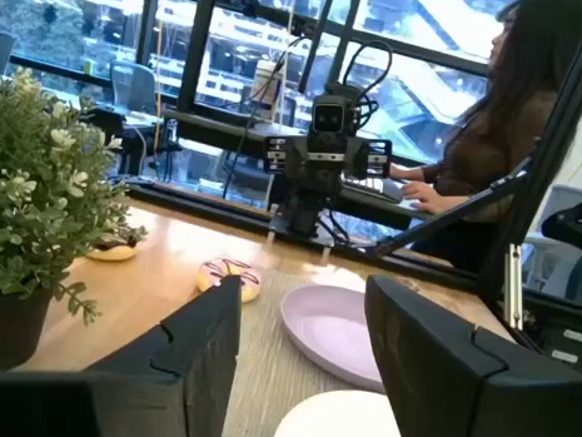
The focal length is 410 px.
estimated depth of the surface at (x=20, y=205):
24.0 centimeters
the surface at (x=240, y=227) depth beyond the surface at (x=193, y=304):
72.9 centimeters
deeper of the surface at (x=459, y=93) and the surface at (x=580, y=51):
the surface at (x=459, y=93)
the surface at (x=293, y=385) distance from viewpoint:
39.6 centimeters
